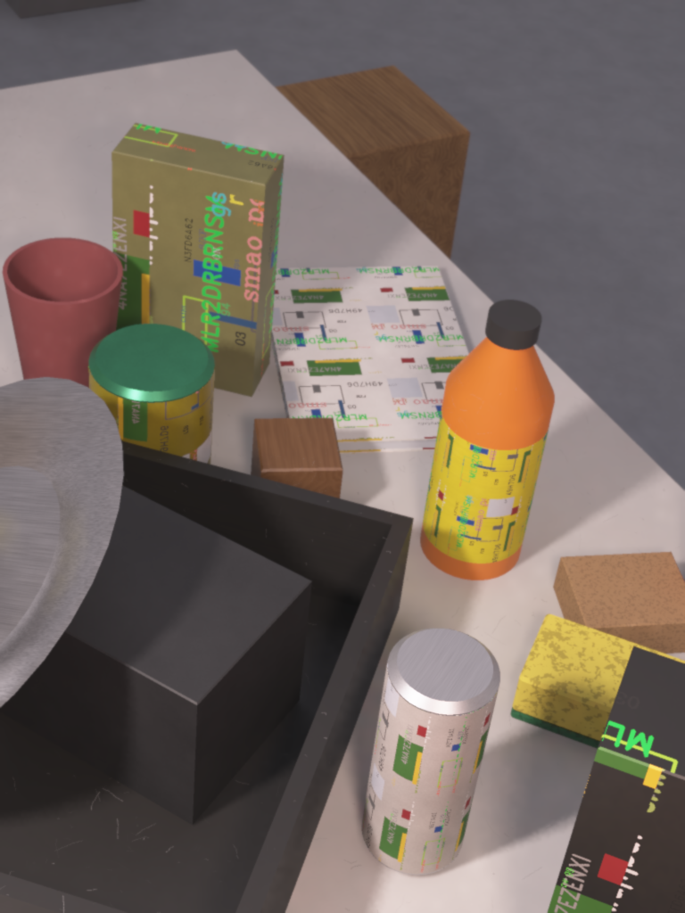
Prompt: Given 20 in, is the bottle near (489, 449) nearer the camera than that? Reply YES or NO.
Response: NO

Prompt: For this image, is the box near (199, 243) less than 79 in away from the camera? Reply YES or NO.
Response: YES

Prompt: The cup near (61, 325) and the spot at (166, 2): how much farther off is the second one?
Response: 84.4 in

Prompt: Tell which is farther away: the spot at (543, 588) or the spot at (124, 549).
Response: the spot at (543, 588)

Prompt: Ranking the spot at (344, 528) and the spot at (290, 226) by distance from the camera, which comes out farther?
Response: the spot at (290, 226)

